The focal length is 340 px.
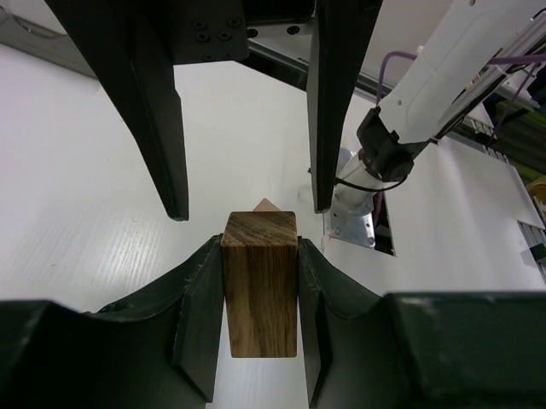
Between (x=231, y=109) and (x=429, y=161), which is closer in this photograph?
(x=231, y=109)

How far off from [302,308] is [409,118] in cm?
34.2

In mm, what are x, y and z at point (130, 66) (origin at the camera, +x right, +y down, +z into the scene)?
(-48, -46, 110)

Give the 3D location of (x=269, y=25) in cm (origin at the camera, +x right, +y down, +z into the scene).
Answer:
(-0.3, -8.3, 15.4)

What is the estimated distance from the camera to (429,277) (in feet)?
1.750

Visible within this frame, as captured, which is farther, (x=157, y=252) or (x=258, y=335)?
(x=157, y=252)

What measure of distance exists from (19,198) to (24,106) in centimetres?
13.8

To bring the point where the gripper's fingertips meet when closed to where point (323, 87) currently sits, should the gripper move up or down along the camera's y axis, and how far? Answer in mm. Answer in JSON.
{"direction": "up", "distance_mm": 60}

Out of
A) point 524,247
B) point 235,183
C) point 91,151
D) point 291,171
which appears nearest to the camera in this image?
point 91,151

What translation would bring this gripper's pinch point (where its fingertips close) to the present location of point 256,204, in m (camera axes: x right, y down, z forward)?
(-0.021, -0.018, 0.327)

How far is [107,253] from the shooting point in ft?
1.170

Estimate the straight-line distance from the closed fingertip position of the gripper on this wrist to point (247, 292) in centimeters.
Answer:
2.2

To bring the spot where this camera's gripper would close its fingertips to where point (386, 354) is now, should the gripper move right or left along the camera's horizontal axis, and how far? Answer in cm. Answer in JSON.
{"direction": "right", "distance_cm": 2.0}

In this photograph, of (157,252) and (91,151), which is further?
(91,151)

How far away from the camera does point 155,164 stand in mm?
130

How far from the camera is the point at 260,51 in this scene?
0.809 meters

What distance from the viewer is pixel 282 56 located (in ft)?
2.697

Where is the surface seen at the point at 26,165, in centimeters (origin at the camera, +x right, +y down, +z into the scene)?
(-28.1, -4.4, 37.2)

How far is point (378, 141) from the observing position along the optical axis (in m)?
0.438

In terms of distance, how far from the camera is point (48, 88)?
44.1cm

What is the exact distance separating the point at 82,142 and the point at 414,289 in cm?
50.6

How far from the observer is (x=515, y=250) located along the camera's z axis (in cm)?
68.5

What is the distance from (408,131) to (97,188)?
1.237 feet

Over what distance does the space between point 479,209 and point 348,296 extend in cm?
76.3

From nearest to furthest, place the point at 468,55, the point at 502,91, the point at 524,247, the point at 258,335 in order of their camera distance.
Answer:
the point at 258,335 → the point at 468,55 → the point at 524,247 → the point at 502,91

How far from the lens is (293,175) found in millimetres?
540

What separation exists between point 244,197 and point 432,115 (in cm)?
26.1
